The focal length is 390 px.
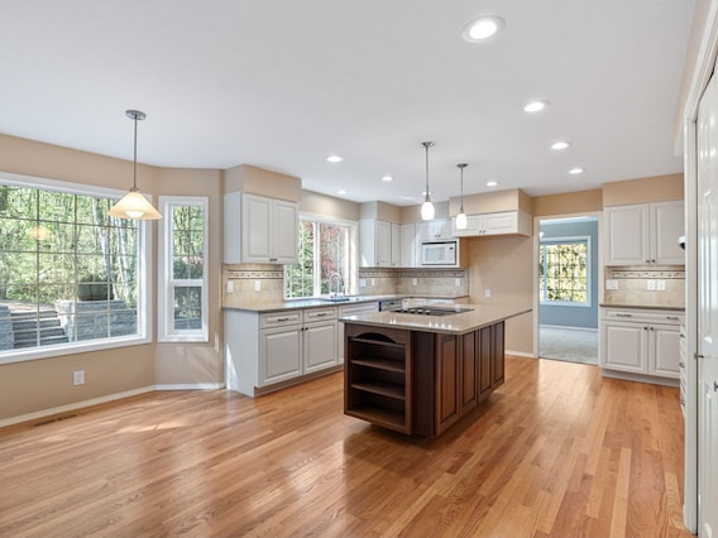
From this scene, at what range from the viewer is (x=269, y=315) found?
4010 millimetres

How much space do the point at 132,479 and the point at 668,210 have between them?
5.82 meters

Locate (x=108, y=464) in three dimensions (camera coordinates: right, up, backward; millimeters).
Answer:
(-1688, -1311, -2530)

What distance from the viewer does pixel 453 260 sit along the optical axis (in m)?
6.11

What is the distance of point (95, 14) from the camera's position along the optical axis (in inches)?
66.8

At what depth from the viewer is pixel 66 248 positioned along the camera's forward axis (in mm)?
3583

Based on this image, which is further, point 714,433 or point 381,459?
point 381,459

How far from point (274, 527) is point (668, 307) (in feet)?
15.1

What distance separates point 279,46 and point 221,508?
2495 millimetres

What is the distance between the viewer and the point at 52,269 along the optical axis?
3.48 m

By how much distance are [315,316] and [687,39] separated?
12.2 feet

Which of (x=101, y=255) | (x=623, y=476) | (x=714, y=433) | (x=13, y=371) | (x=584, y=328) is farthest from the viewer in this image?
(x=584, y=328)

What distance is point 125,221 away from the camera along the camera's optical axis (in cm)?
397

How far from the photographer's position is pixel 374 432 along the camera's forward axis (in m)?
3.13

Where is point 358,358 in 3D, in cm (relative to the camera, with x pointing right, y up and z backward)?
(-1, -76, -331)

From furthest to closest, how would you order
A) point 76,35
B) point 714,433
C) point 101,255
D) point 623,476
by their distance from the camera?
point 101,255
point 623,476
point 76,35
point 714,433

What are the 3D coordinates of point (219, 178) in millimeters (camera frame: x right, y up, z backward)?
(-1571, 1013, -4274)

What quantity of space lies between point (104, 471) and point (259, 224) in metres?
2.66

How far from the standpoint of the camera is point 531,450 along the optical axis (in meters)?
2.85

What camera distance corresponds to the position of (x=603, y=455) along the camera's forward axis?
9.14 feet

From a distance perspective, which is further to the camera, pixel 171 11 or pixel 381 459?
pixel 381 459

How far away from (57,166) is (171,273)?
4.63 feet
